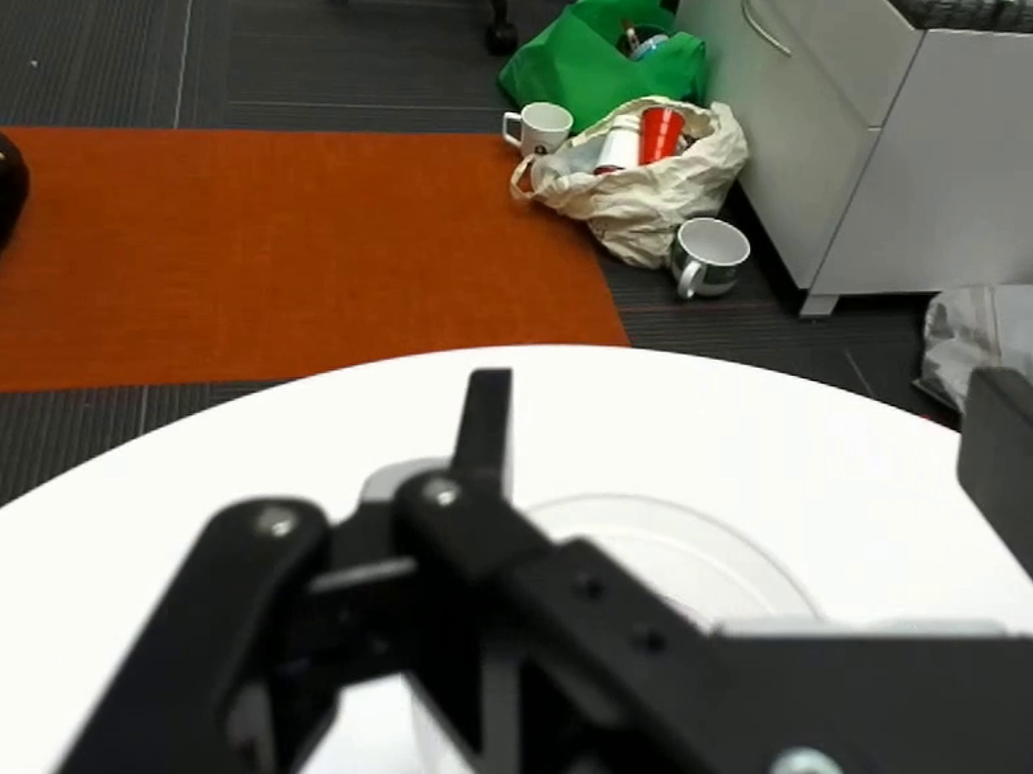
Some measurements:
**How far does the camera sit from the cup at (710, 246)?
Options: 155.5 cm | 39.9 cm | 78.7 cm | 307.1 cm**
155.5 cm

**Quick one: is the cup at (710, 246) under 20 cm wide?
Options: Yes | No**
Yes

